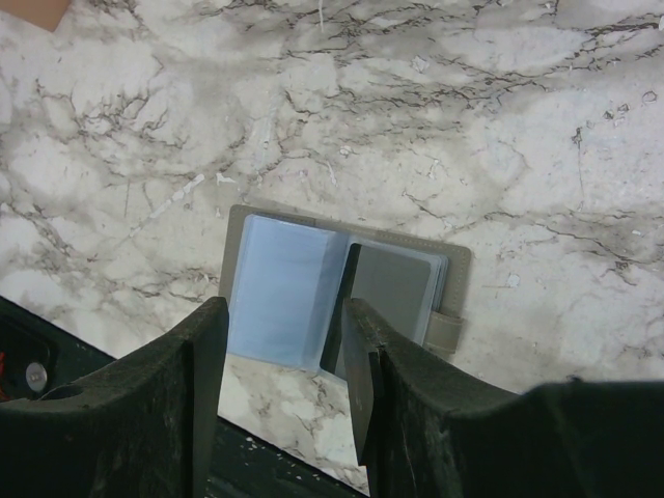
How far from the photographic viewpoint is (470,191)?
269 mm

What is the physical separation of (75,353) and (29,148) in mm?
203

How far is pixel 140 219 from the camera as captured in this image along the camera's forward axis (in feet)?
1.200

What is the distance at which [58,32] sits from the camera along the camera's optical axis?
0.401 meters

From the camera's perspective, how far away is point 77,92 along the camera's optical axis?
0.392 meters

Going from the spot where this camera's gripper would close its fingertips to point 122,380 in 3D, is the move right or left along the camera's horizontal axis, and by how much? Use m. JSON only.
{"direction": "left", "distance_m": 0.022}

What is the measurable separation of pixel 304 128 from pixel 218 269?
122mm

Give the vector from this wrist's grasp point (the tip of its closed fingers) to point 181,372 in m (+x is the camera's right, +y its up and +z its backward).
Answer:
(-0.015, -0.006, 0.060)

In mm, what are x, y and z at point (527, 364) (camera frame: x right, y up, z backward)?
(110, -65, -258)

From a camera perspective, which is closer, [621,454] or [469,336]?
[621,454]

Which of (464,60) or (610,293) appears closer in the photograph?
(610,293)

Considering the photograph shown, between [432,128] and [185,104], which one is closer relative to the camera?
[432,128]

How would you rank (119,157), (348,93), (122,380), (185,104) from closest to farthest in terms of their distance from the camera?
(122,380), (348,93), (185,104), (119,157)

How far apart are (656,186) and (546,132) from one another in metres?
0.059

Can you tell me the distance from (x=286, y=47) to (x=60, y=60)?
0.239m

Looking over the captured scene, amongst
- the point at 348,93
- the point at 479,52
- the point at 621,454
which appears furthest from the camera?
the point at 348,93

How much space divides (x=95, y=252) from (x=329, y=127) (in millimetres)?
240

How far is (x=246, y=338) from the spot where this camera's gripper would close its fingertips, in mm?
159

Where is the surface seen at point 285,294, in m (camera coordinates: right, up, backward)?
(-0.030, -0.029, -0.291)

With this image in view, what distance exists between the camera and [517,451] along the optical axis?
0.136ft

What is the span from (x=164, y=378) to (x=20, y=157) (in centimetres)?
45.7

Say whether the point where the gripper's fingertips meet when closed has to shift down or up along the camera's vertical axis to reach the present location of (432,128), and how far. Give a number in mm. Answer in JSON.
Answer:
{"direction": "up", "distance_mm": 93}

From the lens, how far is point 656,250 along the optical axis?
0.772 ft

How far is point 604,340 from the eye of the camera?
0.802 feet

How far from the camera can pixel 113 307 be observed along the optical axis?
380mm

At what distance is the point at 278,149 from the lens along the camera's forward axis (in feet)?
1.037

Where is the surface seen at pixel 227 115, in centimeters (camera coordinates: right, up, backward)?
(-7.8, 9.9, -33.2)
